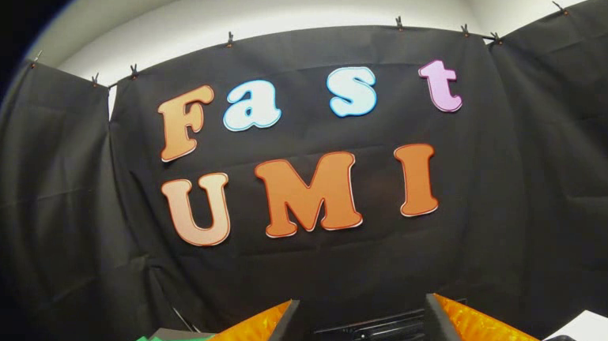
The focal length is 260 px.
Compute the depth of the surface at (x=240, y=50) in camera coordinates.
~112.4 centimeters.
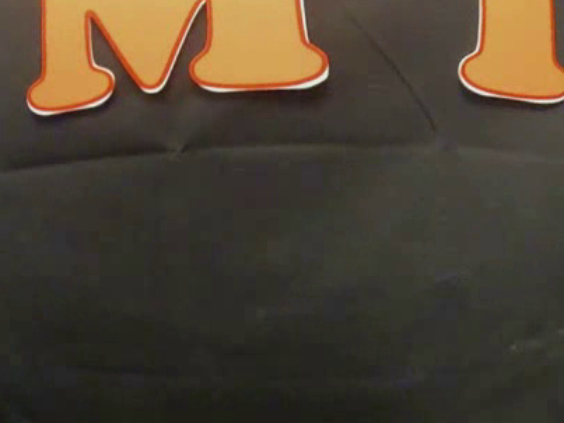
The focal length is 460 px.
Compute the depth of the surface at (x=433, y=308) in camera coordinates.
~61.1 centimeters.
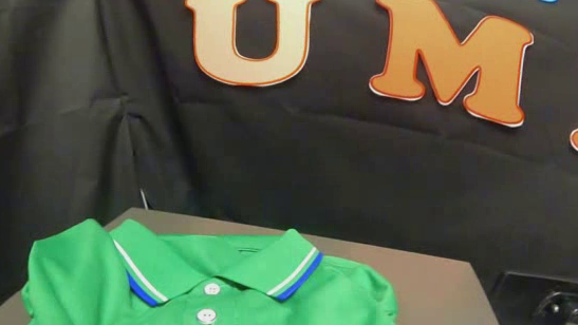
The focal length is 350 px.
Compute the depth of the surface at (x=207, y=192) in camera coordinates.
~102.6 centimeters.
